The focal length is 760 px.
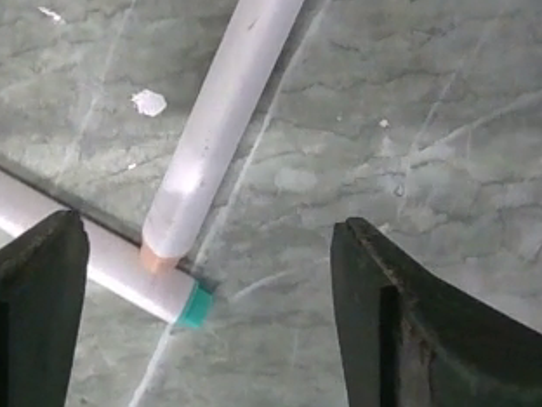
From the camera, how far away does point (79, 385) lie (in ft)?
0.721

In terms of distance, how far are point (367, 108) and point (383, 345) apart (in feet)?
0.276

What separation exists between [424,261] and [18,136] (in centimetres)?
10.7

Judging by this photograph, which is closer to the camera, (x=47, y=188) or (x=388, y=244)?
(x=388, y=244)

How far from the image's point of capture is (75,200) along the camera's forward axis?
19.1cm

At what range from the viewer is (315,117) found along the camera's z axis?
178 mm

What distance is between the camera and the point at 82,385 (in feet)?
0.721

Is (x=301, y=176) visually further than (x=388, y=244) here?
Yes

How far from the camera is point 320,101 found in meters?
0.176

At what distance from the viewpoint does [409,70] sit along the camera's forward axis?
0.563 feet

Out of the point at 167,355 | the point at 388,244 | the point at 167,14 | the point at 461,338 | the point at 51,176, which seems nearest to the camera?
the point at 461,338

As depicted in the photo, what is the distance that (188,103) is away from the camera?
177mm

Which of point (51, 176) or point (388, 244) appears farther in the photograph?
point (51, 176)

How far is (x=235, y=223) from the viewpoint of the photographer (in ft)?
0.631

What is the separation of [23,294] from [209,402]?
0.403 ft

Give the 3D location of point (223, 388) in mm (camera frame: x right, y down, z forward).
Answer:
(-14, 52, 218)

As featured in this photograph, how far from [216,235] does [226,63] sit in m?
0.049

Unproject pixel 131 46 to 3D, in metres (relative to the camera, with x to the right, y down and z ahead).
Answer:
(-0.033, -0.036, 0.171)

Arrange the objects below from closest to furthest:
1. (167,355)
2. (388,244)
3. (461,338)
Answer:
(461,338)
(388,244)
(167,355)

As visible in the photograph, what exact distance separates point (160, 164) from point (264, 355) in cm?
6.3

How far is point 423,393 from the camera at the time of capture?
83 millimetres

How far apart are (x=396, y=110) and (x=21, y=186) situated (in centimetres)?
9.3

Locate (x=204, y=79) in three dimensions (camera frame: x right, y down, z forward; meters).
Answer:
(-0.016, -0.029, 0.174)
